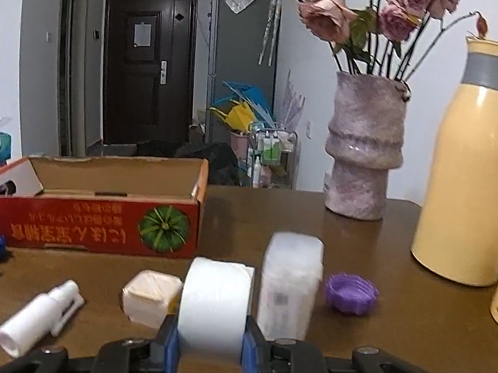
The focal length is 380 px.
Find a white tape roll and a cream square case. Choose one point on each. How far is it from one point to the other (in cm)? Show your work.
White tape roll: at (214, 309), depth: about 13.0 cm
Cream square case: at (151, 298), depth: about 31.6 cm
Gap in the image plane: about 5.8 cm
Depth gap = 31.6 - 13.0 = 18.6 cm
Straight-line distance = sqrt(gap in the image plane^2 + depth gap^2) = sqrt(5.8^2 + 18.6^2) = 19.5 cm
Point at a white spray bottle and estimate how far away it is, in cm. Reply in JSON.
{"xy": [38, 318], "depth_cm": 28.9}
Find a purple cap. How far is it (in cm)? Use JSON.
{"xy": [351, 293], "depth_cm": 36.0}
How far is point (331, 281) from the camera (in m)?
0.377
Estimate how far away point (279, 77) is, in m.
2.752
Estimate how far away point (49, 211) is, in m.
0.426
